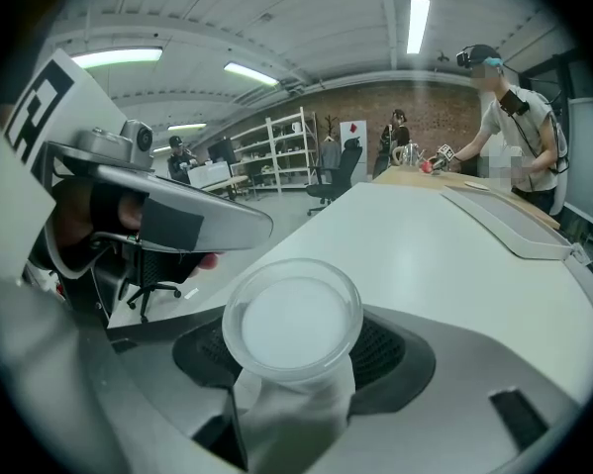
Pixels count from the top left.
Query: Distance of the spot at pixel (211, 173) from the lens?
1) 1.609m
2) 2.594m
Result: 1
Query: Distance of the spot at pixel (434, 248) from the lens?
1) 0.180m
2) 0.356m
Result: 1
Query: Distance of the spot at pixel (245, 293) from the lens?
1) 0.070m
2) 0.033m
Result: 1
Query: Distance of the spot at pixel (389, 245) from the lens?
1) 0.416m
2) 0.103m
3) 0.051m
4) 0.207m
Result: 4
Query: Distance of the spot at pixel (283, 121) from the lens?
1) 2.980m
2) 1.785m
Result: 1
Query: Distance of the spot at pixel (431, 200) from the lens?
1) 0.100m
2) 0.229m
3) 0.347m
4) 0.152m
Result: 3
